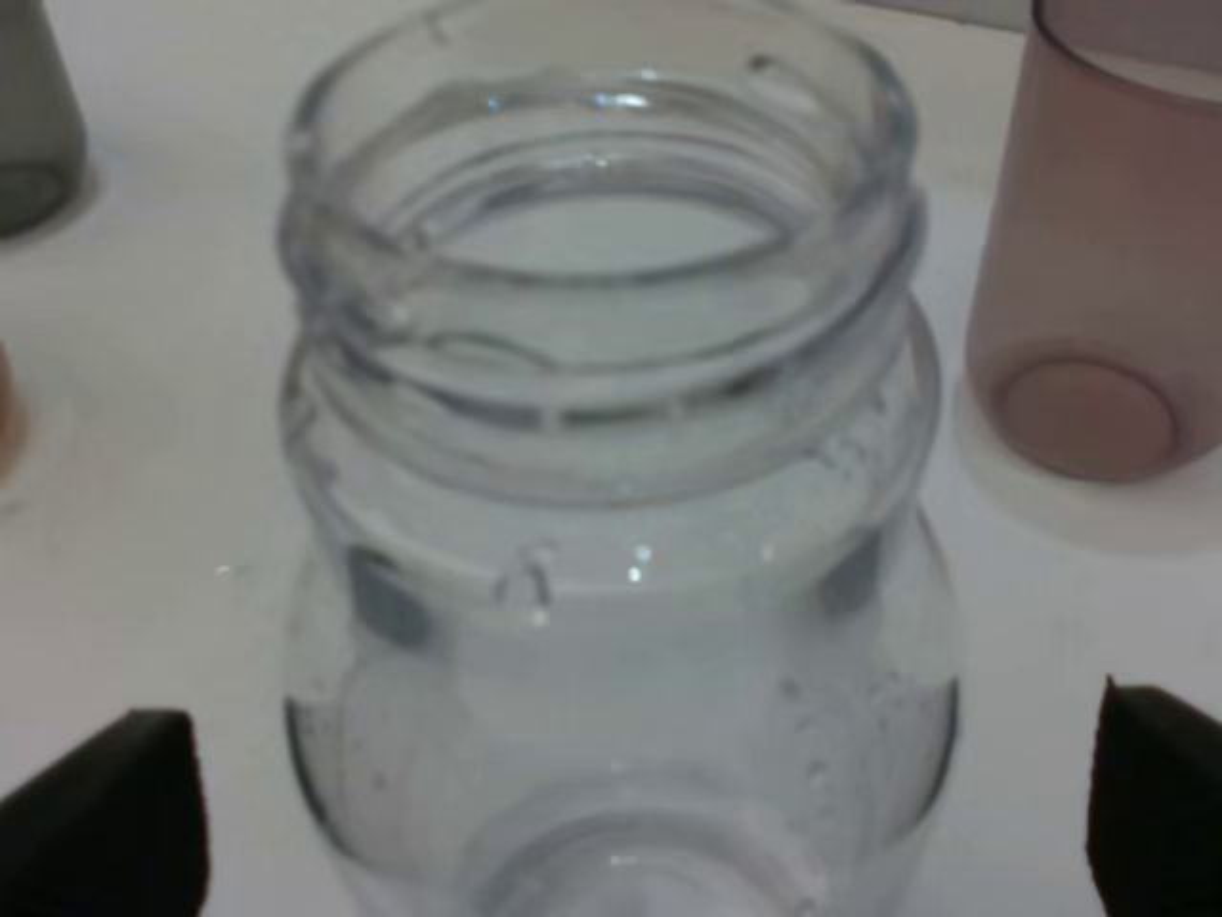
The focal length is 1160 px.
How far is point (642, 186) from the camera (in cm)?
36.9
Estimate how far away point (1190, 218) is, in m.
0.211
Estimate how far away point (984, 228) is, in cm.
34.6
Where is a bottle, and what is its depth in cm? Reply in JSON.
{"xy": [625, 660], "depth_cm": 23.7}
